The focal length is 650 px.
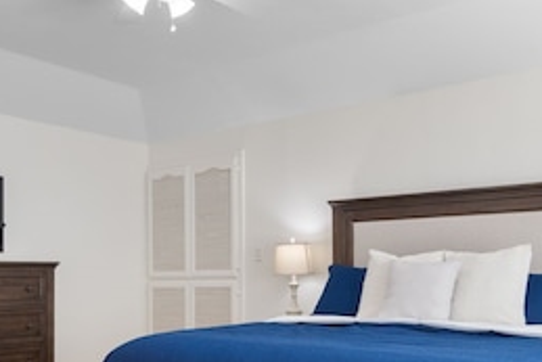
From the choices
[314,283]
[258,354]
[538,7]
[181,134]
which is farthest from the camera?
[181,134]

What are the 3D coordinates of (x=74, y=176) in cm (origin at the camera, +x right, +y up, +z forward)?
(-159, 1, 536)

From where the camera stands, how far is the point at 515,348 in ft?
7.67

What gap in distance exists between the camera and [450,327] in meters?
2.96

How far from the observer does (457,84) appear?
4250 millimetres

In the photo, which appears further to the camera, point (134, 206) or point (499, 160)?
point (134, 206)

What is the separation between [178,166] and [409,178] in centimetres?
215

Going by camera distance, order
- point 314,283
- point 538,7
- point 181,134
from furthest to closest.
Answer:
point 181,134, point 314,283, point 538,7

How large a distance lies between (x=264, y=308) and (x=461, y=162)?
1867mm

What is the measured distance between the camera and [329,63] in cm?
454

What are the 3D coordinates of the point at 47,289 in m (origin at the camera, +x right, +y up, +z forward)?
(-1.54, -0.76, 4.48)

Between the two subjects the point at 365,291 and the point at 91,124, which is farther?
the point at 91,124

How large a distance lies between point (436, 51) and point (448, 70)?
0.55 ft

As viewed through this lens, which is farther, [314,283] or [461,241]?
[314,283]

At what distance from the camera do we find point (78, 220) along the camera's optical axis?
534 centimetres

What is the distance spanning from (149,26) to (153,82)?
113 centimetres

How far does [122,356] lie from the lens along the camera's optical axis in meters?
2.71

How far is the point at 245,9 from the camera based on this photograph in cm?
376

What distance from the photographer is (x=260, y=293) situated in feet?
16.5

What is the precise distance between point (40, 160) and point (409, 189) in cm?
282

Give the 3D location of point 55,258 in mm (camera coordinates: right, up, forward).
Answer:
(-1690, -622, 5131)

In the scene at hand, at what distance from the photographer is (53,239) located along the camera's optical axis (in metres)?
5.14

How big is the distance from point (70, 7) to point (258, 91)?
5.17ft
